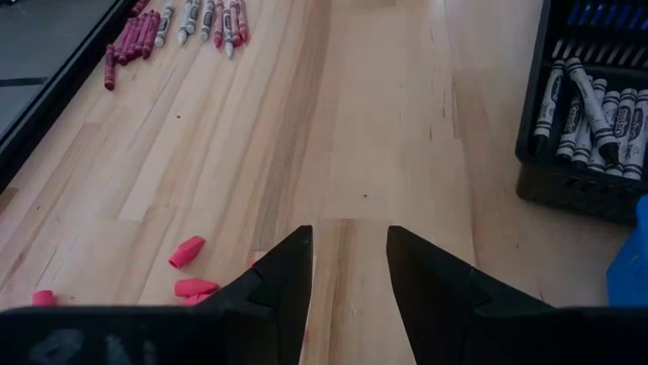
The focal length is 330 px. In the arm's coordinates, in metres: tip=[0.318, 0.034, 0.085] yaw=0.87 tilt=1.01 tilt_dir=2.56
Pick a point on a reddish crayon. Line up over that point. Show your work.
Reddish crayon: at (217, 26)
Going straight down, the gripper lands at: (374, 317)
Gap right in the image: about -0.148 m
Gap up in the image: about 0.317 m
Image right, in the arm's axes = (cos(yaw), sin(yaw)) = (cos(0.87), sin(0.87)) = (0.645, 0.764)
Image up, in the arm's axes = (-sin(yaw), cos(yaw)) = (-0.764, 0.645)
Move = gap right * image right + gap up * image up = -0.148 * (0.645, 0.764) + 0.317 * (-0.764, 0.645) = (-0.338, 0.091) m
Goal = tip + move = (0.318, 0.034) + (-0.338, 0.091) = (-0.020, 0.125) m
Length of the move = sqrt((-0.338)^2 + 0.091^2) = 0.350 m
Already lined up (within 0.02 m)? 0.350 >= 0.02, so no
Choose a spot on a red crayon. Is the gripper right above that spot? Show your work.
Red crayon: at (108, 71)
Going straight down, the gripper lands at: (374, 317)
Gap right in the image: about -0.262 m
Gap up in the image: about 0.261 m
Image right, in the arm's axes = (cos(yaw), sin(yaw)) = (cos(0.87), sin(0.87)) = (0.645, 0.764)
Image up, in the arm's axes = (-sin(yaw), cos(yaw)) = (-0.764, 0.645)
Move = gap right * image right + gap up * image up = -0.262 * (0.645, 0.764) + 0.261 * (-0.764, 0.645) = (-0.368, -0.032) m
Goal = tip + move = (0.318, 0.034) + (-0.368, -0.032) = (-0.050, 0.002) m
Length of the move = sqrt((-0.368)^2 + (-0.032)^2) = 0.369 m
Lined up (within 0.02 m)? 0.369 >= 0.02, so no
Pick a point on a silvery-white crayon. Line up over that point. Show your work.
Silvery-white crayon: at (601, 128)
Going straight down, the gripper lands at: (374, 317)
Gap right in the image: about 0.147 m
Gap up in the image: about 0.095 m
Image right, in the arm's axes = (cos(yaw), sin(yaw)) = (cos(0.87), sin(0.87)) = (0.645, 0.764)
Image up, in the arm's axes = (-sin(yaw), cos(yaw)) = (-0.764, 0.645)
Move = gap right * image right + gap up * image up = 0.147 * (0.645, 0.764) + 0.095 * (-0.764, 0.645) = (0.022, 0.174) m
Goal = tip + move = (0.318, 0.034) + (0.022, 0.174) = (0.340, 0.208) m
Length of the move = sqrt(0.022^2 + 0.174^2) = 0.175 m
Already lined up (within 0.02 m)? 0.175 >= 0.02, so no
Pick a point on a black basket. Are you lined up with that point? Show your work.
Black basket: at (588, 192)
Going straight down, the gripper lands at: (374, 317)
Gap right in the image: about 0.113 m
Gap up in the image: about 0.044 m
Image right, in the arm's axes = (cos(yaw), sin(yaw)) = (cos(0.87), sin(0.87)) = (0.645, 0.764)
Image up, in the arm's axes = (-sin(yaw), cos(yaw)) = (-0.764, 0.645)
Move = gap right * image right + gap up * image up = 0.113 * (0.645, 0.764) + 0.044 * (-0.764, 0.645) = (0.039, 0.115) m
Goal = tip + move = (0.318, 0.034) + (0.039, 0.115) = (0.357, 0.149) m
Length of the move = sqrt(0.039^2 + 0.115^2) = 0.121 m
Lined up (within 0.02 m)? 0.121 >= 0.02, so no
